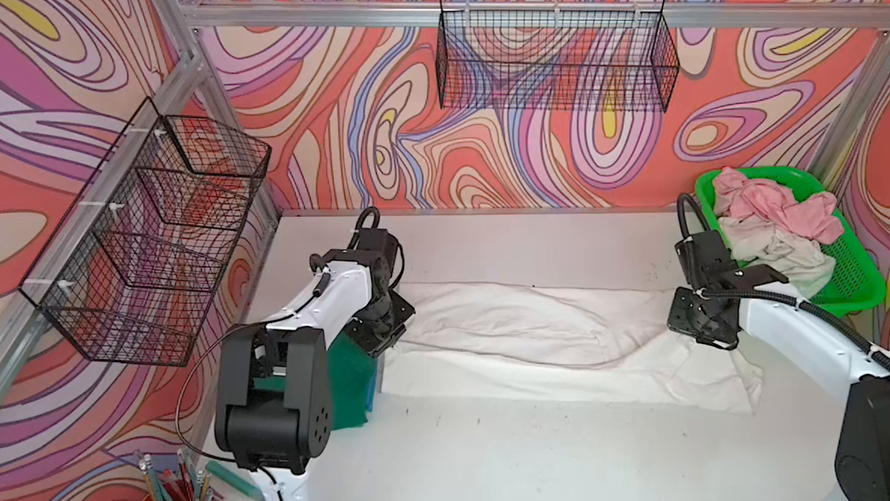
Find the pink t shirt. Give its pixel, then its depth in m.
(815, 216), 1.128 m
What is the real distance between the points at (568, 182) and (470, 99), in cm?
29.5
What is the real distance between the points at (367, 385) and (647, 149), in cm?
73.9
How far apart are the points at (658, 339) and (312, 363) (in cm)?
61.8
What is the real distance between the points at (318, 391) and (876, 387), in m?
0.506
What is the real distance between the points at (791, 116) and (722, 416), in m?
0.620
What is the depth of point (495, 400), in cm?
94.4
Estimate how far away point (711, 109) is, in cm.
110.0
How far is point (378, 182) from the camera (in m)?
1.222
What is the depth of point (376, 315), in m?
0.818
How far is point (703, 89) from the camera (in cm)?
105.6
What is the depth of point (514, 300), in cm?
107.5
